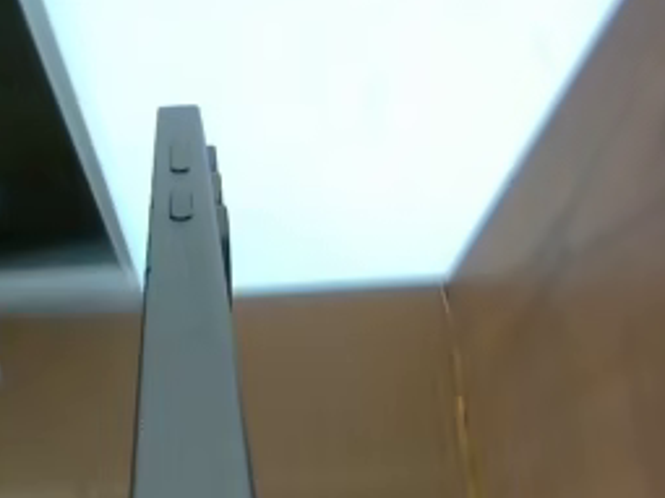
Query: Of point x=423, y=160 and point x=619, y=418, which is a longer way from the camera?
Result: Point x=423, y=160.
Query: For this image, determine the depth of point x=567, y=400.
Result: I'd say 26.1 inches.
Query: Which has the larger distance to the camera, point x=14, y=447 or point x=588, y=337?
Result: My answer is point x=14, y=447.
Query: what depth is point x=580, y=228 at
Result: The depth is 24.6 inches.
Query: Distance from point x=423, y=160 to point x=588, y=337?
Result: The distance is about 7.7 inches.
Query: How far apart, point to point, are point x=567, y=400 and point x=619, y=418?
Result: ~3.4 inches
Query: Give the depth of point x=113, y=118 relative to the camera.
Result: It's about 24.1 inches away.
